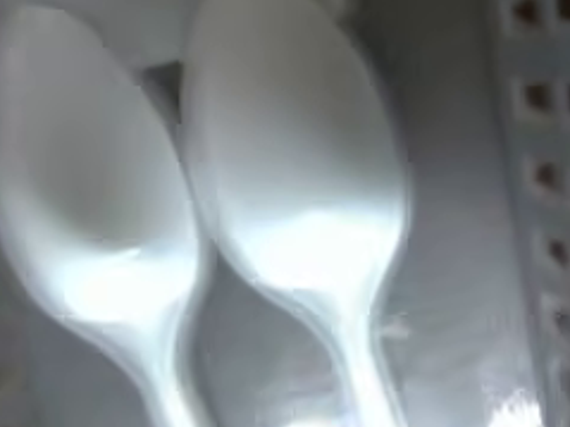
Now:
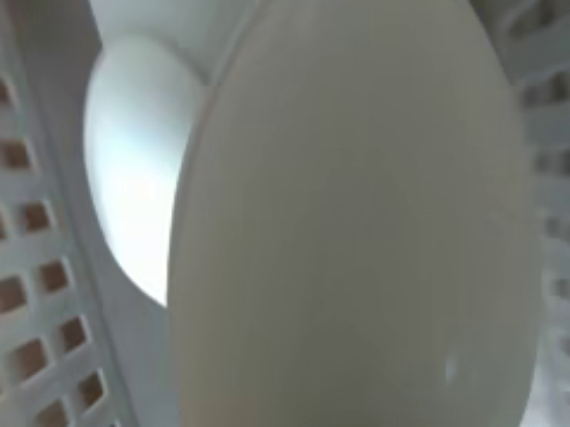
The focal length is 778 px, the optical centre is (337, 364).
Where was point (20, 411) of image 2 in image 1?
out of view
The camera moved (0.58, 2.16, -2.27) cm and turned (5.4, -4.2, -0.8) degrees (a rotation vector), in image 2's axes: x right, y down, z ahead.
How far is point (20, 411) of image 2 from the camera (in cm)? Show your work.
Same point in image 1: out of view, so can't triangulate
Depth ≈ 14.5 cm
